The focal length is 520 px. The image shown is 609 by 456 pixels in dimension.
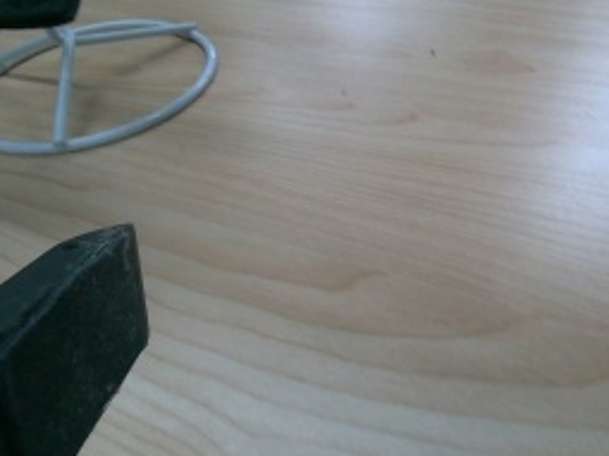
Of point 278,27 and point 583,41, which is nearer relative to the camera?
point 583,41

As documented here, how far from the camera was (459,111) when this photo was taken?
244mm

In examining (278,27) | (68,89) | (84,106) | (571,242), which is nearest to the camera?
(571,242)

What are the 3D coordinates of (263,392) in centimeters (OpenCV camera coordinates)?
(-1.2, 4.9, 15.6)

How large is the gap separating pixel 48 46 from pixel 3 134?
9.3 cm

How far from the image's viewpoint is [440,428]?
0.465ft

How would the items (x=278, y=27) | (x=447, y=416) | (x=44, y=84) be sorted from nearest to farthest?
(x=447, y=416) → (x=44, y=84) → (x=278, y=27)

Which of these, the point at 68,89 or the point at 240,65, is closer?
the point at 68,89

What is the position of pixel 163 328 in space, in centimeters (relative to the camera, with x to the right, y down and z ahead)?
(-4.6, 3.3, 17.8)

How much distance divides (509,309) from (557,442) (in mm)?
44

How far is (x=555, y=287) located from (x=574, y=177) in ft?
0.198

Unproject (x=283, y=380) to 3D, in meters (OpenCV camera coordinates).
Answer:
(-0.006, 0.046, 0.158)

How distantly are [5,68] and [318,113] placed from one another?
0.652 ft

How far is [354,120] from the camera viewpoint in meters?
0.249

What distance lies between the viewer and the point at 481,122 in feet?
0.774

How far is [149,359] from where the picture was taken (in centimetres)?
17.0

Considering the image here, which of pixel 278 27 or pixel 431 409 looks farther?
pixel 278 27

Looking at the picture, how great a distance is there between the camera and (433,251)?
7.30 inches

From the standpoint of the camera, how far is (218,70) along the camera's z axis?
29.9 cm

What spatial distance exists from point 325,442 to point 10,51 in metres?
0.304

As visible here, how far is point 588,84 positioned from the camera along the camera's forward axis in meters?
0.248

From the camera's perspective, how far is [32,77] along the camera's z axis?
1.030 feet

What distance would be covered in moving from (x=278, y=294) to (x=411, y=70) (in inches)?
6.24
